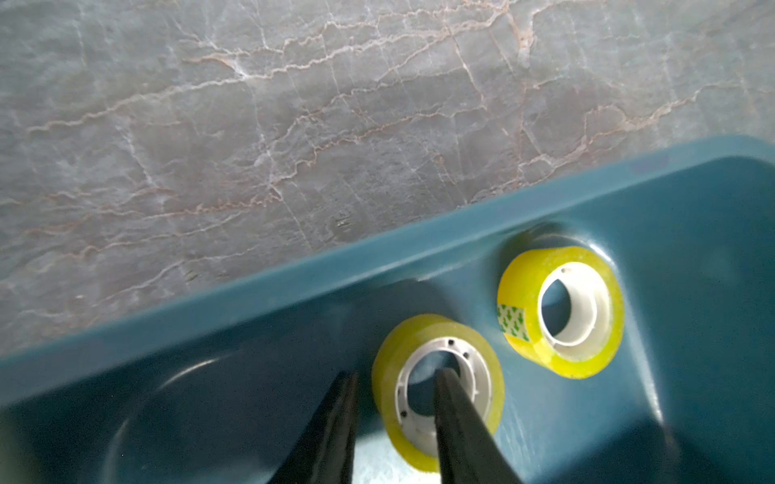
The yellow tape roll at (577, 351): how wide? 52 mm
